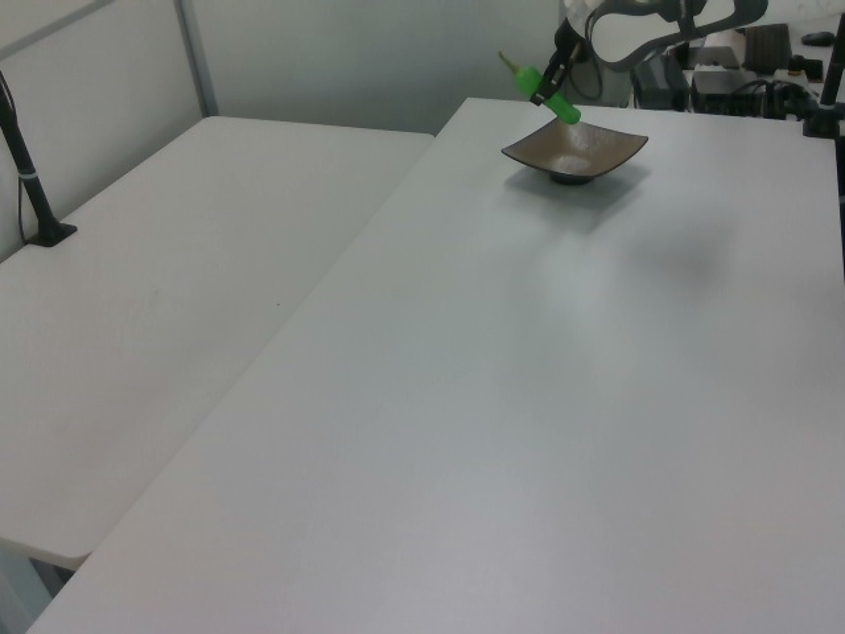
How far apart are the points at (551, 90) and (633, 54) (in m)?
0.250
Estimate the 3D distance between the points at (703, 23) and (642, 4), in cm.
10.0
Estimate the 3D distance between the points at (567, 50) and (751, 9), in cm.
36.1
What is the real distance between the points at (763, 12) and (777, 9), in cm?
1.6
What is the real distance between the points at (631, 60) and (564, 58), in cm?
21.2
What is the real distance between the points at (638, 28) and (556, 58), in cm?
26.7
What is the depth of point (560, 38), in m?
1.326
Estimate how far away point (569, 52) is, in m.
1.325
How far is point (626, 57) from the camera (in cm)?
114.4
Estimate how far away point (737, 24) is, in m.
1.033
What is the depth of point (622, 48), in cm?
113.6
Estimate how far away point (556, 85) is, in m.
1.351
